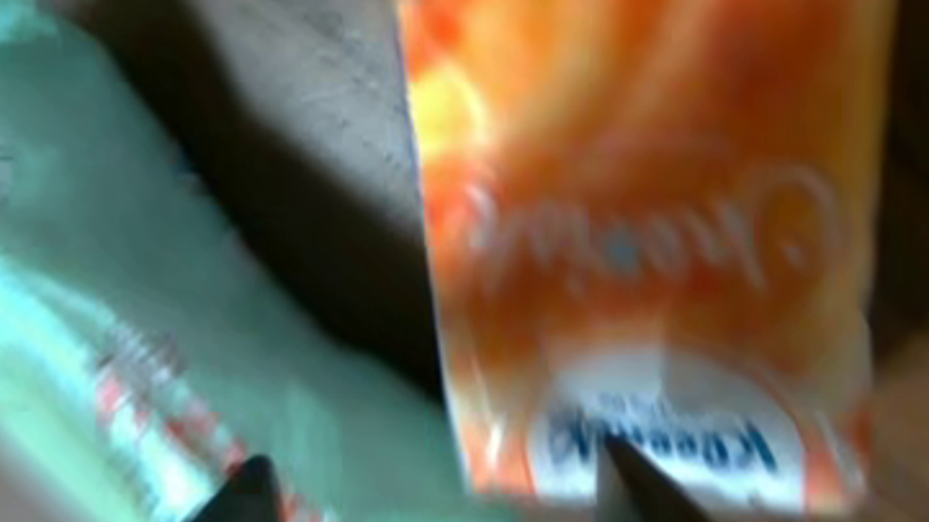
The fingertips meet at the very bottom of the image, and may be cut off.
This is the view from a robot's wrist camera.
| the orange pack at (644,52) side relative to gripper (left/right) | right |
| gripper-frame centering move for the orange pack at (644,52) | 2.3 centimeters to the right, 5.0 centimeters up |
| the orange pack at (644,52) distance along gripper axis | 1.3 centimeters |
